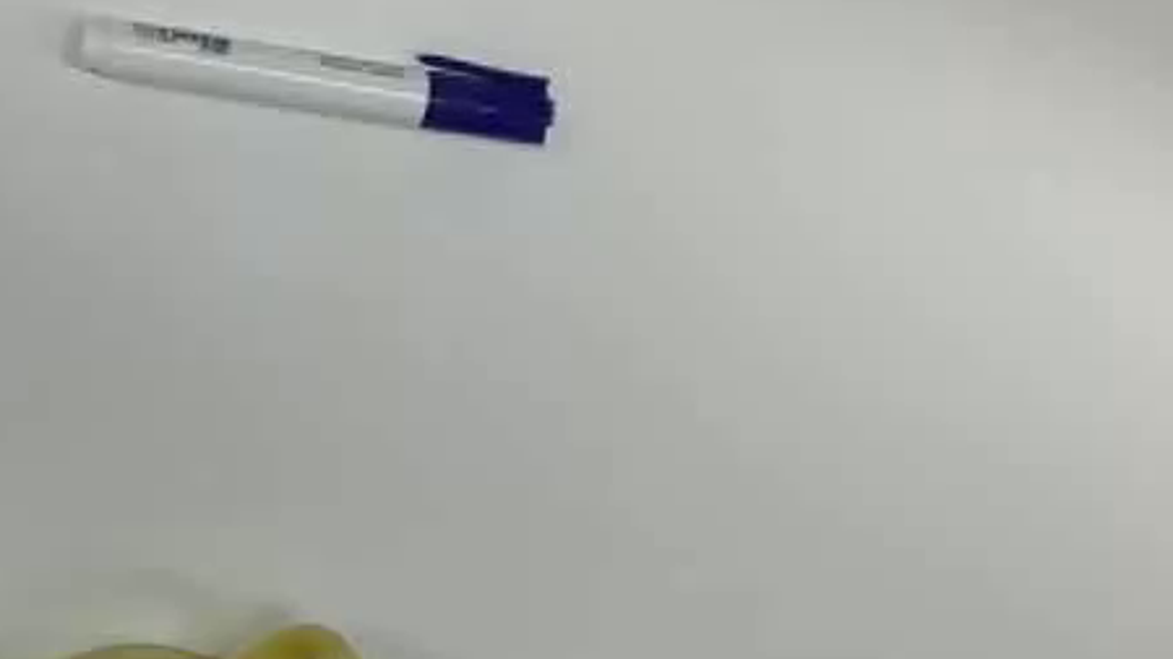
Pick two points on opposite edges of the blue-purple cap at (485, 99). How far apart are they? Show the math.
Real span ≈ 3.6 cm
Opposite edges: (429, 91), (552, 110)
Span in pixels = √((552 - 429)² + (110 - 91)²) = 124 px
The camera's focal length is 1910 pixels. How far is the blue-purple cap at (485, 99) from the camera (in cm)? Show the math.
Depth = focal length × real span / span in pixels = 1910 × 3.6 / 124 = 55.5 cm
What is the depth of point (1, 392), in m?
0.53
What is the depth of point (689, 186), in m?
0.56
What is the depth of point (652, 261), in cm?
56.7
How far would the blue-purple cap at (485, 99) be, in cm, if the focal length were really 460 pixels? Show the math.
Depth = focal length × real span / span in pixels = 460 × 3.6 / 124 = 13.4 cm
